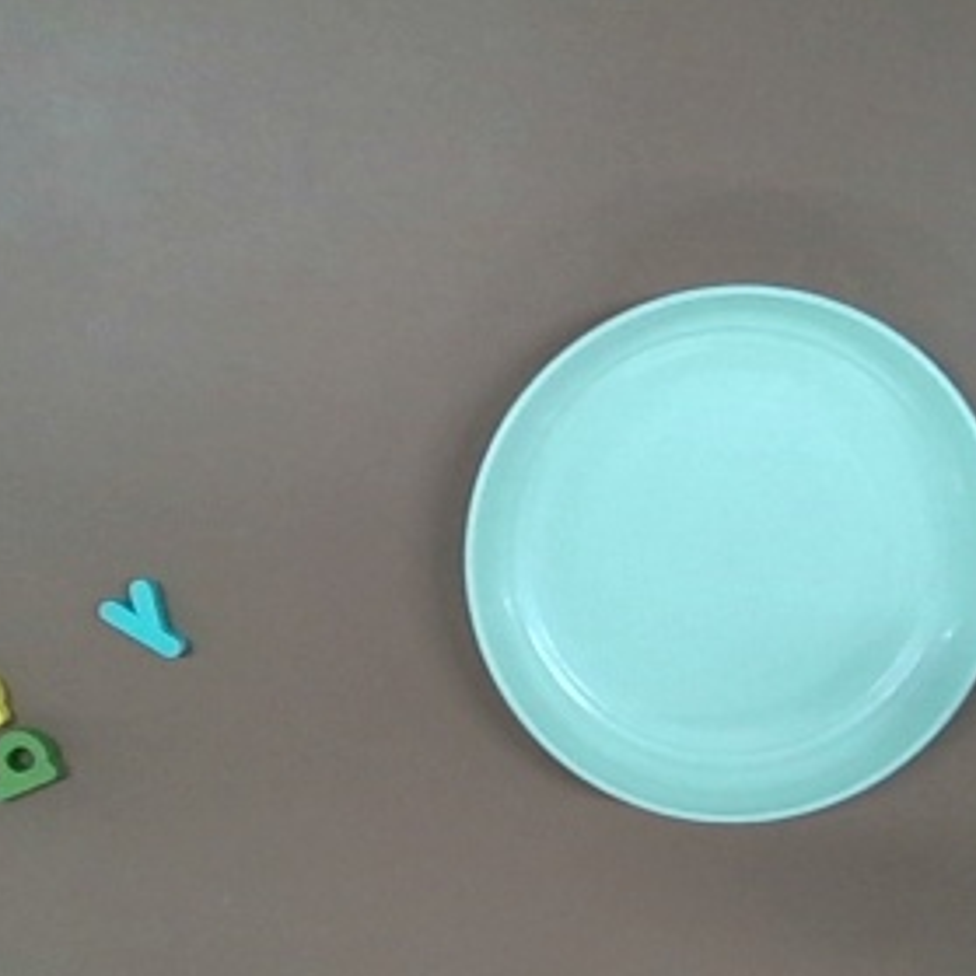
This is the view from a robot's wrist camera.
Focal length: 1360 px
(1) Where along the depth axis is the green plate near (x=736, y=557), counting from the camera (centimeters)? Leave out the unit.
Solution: 51.5
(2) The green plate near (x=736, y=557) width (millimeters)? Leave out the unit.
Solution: 201
